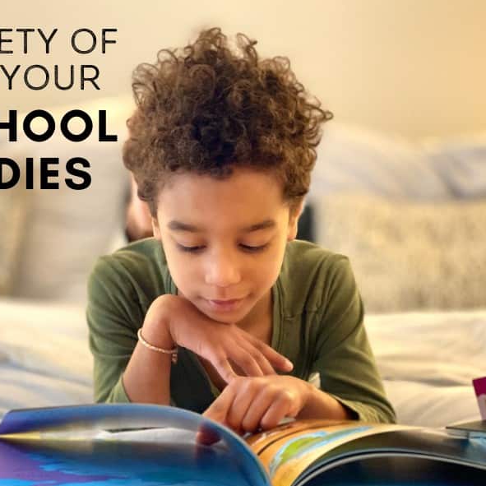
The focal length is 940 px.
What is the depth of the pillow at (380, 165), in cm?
192.9
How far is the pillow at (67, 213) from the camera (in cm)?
181.2
